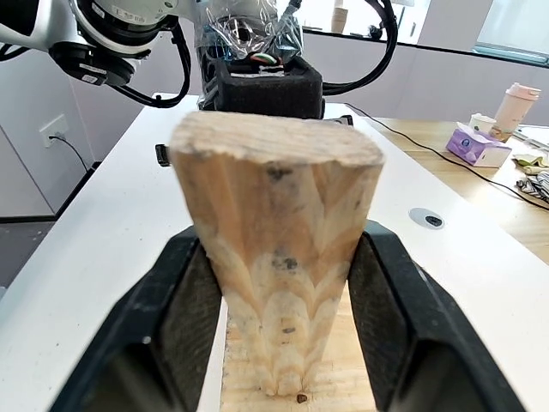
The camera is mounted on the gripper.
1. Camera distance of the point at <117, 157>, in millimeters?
About 517 mm.
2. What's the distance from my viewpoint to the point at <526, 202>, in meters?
About 0.513 m.
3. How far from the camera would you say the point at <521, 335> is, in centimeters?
About 26.5 cm.
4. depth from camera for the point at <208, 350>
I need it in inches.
About 2.9 in.
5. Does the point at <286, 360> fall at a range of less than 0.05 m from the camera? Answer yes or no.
No.
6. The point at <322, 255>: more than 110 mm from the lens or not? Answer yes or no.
No.
